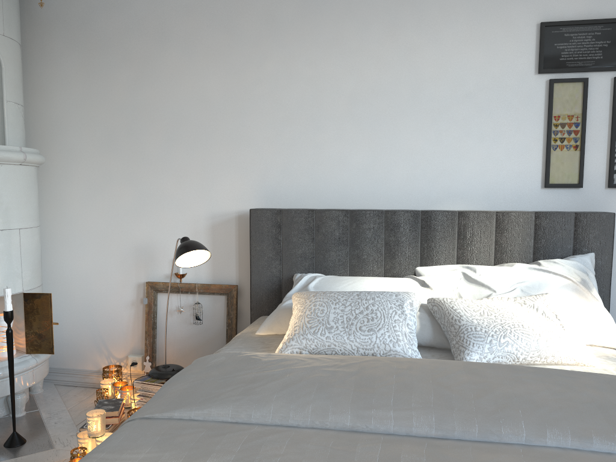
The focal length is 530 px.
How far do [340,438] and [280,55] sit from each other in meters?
2.04

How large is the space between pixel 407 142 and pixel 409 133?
0.15 feet

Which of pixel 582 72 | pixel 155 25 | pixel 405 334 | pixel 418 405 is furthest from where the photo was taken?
pixel 155 25

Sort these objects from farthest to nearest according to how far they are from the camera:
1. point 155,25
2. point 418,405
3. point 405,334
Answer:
point 155,25, point 405,334, point 418,405

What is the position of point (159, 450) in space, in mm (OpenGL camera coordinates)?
(-343, -484, -1233)

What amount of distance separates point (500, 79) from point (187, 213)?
5.66 ft

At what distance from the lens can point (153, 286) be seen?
116 inches

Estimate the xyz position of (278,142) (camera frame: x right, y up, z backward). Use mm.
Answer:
(-152, 512, -2773)

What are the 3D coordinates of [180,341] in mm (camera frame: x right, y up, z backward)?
(-716, -567, -2989)

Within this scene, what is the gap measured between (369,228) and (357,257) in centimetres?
15

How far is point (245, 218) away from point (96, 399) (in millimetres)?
1223

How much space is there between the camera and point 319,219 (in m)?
2.60

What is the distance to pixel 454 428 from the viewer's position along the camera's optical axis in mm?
1290

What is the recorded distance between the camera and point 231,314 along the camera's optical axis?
2.86m

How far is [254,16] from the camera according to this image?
8.97ft

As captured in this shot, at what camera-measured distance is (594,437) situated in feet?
4.07

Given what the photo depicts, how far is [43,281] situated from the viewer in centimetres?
312

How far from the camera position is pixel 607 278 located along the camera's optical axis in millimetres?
2375

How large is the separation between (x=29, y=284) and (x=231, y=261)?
39.9 inches

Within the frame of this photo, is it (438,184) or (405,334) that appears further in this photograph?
(438,184)

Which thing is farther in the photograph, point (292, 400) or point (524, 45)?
point (524, 45)

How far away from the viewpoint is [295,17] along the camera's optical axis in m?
2.70

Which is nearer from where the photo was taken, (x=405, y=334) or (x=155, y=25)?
(x=405, y=334)
